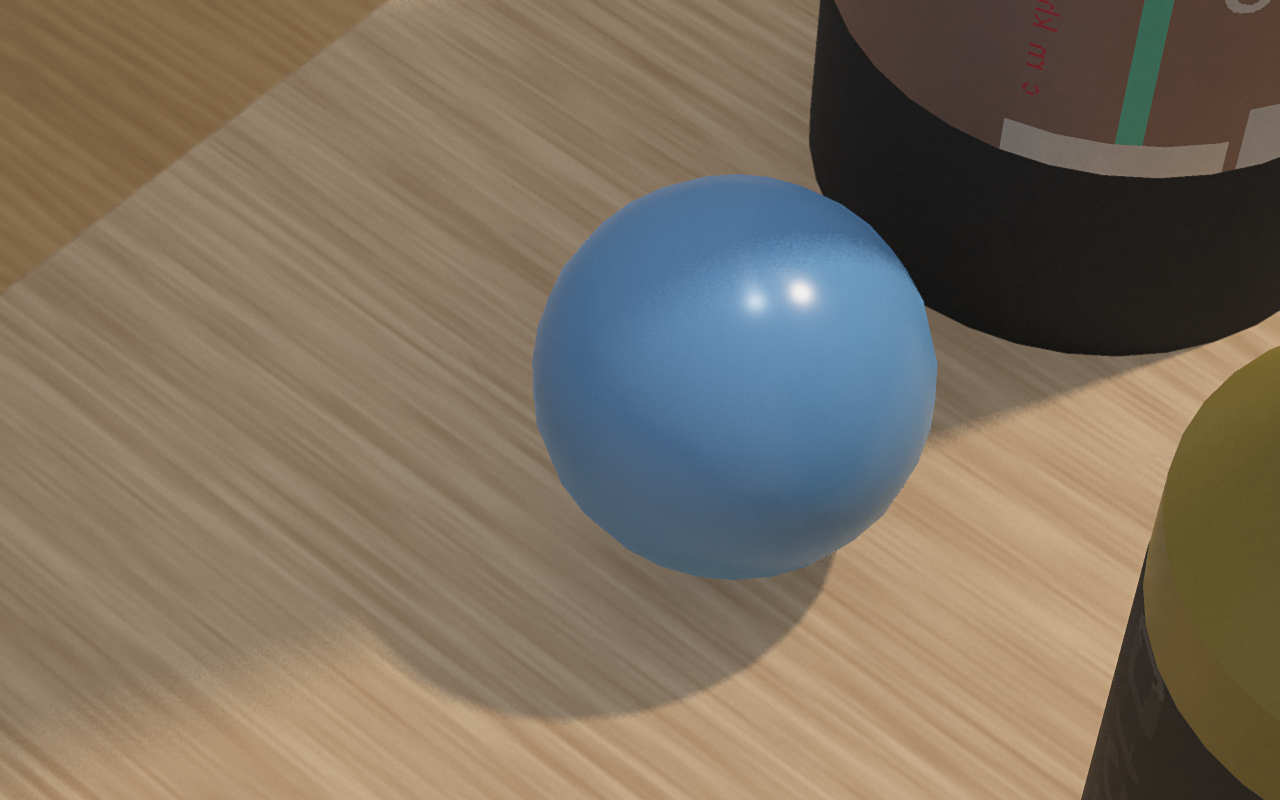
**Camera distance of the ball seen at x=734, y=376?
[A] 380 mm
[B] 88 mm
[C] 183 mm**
A

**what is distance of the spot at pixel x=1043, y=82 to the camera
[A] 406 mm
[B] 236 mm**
A

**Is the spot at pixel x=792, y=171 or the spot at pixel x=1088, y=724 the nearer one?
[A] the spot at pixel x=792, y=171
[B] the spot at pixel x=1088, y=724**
B

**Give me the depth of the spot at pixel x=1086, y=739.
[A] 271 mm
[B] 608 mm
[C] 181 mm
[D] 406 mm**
D

